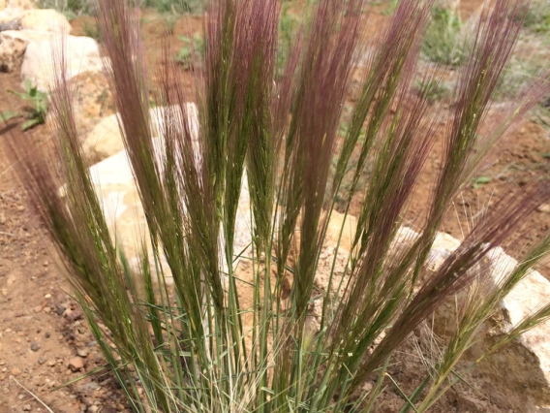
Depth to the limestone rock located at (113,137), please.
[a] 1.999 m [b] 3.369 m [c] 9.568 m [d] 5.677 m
a
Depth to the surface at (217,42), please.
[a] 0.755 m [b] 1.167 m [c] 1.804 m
b
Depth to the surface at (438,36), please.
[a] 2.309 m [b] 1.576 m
a
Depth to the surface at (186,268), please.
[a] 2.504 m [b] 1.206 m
b
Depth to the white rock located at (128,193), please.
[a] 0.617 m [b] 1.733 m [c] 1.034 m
b
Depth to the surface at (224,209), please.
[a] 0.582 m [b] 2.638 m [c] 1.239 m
c
